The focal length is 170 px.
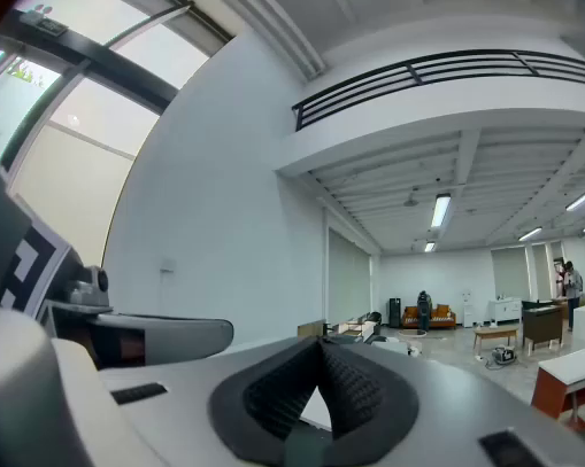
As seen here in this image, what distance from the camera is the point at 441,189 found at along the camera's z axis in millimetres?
1938

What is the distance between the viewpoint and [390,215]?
3098 mm

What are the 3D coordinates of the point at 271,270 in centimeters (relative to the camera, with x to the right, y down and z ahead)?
(-20.0, 34.6, 162.1)

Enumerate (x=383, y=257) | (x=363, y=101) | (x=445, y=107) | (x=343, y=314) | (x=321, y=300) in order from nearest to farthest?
(x=445, y=107)
(x=363, y=101)
(x=321, y=300)
(x=343, y=314)
(x=383, y=257)

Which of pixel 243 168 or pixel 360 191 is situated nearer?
pixel 243 168

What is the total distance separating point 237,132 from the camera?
1.502m

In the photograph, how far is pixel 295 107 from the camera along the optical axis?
91.04 inches

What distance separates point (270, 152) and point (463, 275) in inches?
250.02

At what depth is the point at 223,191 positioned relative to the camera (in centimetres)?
134.4

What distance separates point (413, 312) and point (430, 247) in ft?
7.333

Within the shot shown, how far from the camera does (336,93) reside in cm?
186.7

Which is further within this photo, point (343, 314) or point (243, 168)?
point (343, 314)

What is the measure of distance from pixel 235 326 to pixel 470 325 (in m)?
6.494

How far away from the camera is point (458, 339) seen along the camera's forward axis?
2603mm

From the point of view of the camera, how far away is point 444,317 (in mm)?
3719

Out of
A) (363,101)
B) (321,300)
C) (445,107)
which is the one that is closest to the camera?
(445,107)

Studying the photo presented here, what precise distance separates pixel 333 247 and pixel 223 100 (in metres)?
2.735

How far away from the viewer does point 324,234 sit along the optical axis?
2.576m

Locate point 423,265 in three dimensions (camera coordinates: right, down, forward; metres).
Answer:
(4.405, 1.043, 4.779)

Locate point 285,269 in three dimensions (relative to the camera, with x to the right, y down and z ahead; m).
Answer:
(-0.076, 0.369, 1.781)

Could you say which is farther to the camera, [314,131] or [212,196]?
[314,131]

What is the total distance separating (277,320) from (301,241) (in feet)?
3.115

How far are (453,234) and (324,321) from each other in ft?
14.111
